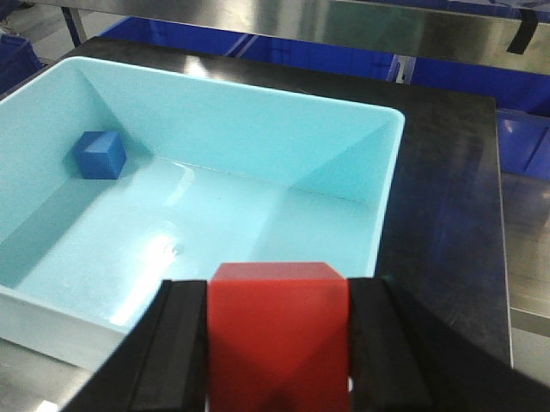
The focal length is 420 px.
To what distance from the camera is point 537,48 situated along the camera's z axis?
1.618 ft

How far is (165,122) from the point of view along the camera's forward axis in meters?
0.42

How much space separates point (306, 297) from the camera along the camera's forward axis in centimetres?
10.0

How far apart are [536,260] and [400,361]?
1.00 metres

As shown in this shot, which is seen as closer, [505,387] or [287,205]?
[505,387]

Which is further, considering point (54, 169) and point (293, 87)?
point (293, 87)

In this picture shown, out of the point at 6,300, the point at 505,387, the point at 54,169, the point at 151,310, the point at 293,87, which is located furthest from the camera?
the point at 293,87

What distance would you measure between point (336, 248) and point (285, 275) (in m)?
0.27

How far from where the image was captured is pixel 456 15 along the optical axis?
0.50 meters

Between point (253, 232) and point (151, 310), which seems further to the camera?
point (253, 232)

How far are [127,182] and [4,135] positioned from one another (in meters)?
0.11

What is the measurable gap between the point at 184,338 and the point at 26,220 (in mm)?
373

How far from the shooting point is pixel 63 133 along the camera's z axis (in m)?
0.41

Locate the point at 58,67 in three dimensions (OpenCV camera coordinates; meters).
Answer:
(-0.201, -0.114, 0.396)

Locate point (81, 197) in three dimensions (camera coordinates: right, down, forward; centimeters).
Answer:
(-18.9, 0.7, 41.5)

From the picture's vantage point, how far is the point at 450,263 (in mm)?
367

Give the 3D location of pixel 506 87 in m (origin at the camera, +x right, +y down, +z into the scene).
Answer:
(0.681, -0.307, 1.268)

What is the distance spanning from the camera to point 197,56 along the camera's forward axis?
0.66 metres

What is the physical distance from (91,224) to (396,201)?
290mm

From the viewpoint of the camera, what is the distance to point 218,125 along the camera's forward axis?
40.6cm

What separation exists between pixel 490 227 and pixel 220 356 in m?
0.36

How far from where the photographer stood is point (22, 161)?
0.38m

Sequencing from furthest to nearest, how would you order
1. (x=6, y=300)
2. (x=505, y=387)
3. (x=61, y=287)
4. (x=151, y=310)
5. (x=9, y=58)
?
(x=9, y=58) → (x=61, y=287) → (x=6, y=300) → (x=151, y=310) → (x=505, y=387)
